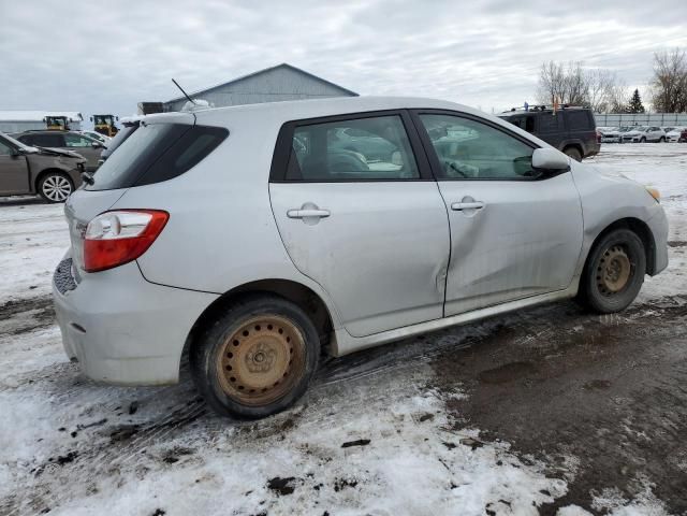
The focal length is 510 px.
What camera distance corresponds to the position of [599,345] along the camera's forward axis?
11.5ft

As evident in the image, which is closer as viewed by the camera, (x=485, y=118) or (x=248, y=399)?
(x=248, y=399)

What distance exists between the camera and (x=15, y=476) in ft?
7.57

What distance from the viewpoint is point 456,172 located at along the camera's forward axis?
313 cm

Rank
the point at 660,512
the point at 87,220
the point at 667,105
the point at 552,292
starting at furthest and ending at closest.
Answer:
1. the point at 667,105
2. the point at 552,292
3. the point at 87,220
4. the point at 660,512

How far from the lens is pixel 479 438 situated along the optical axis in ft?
8.18

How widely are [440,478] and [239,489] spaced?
86cm

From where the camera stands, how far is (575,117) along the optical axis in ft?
50.9

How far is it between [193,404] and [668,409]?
2.56 m

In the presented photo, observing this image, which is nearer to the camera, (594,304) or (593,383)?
(593,383)

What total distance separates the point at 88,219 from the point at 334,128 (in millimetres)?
1346

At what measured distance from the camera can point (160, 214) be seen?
7.66 feet

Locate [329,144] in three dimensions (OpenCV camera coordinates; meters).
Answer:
(-0.08, -0.62, 2.83)

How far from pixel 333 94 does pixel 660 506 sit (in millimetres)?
33561

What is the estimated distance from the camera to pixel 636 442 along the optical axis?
2.43 m

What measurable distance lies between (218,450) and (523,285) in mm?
2132

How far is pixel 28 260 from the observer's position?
6180 mm

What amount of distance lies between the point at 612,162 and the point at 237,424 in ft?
66.3

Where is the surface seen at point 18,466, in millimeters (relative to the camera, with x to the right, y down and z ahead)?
(-1507, 964, 2383)

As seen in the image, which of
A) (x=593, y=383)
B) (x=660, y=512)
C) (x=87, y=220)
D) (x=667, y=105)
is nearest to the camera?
(x=660, y=512)

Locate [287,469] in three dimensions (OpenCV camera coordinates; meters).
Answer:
(-0.25, 0.95, 2.31)

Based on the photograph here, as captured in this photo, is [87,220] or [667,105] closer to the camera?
[87,220]

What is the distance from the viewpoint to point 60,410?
2854 millimetres
